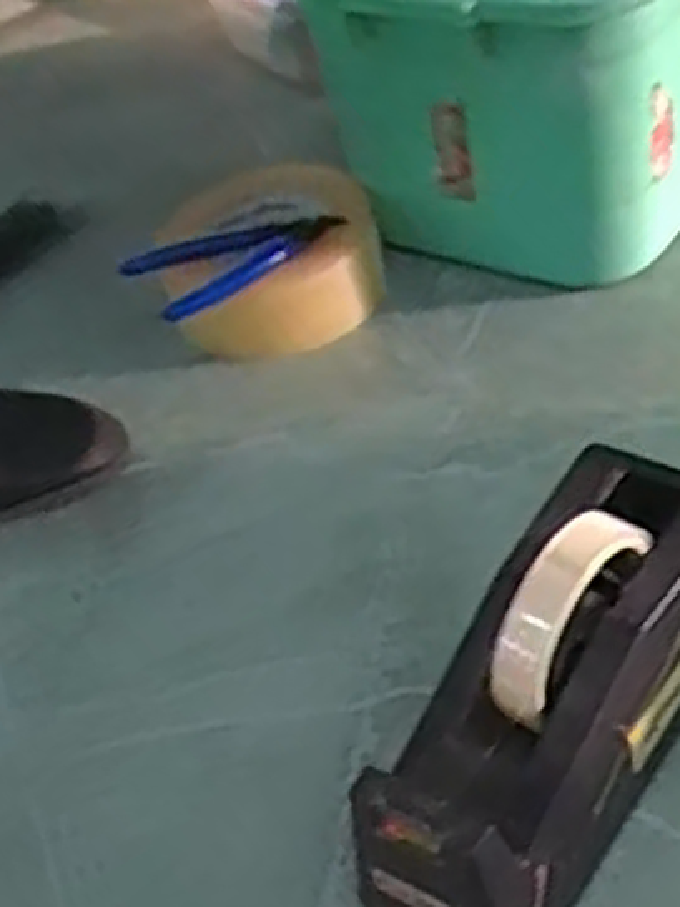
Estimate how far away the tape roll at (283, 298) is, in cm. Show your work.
Endpoints: (159, 274), (385, 274)
Physical size ≈ 13.9 cm
Size in the image = 385 − 159 = 226 px
Focal length ≈ 1290 px
Distance = focal length × physical size / size in the image = 1290 × 13.9 / 226 = 79.3 cm
